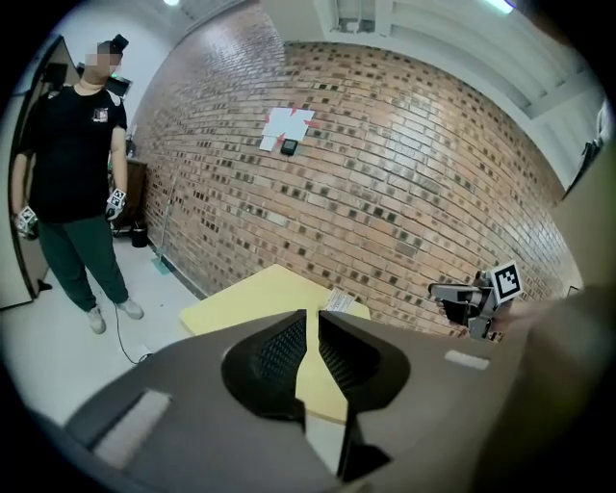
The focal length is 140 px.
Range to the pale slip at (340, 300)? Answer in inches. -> 20.7
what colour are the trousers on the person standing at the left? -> the trousers are dark green.
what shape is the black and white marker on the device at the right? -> the marker is square.
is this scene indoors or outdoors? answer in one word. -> indoors
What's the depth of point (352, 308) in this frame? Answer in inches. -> 27.5
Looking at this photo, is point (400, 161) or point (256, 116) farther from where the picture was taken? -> point (256, 116)
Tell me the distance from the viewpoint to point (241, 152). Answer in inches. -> 33.0
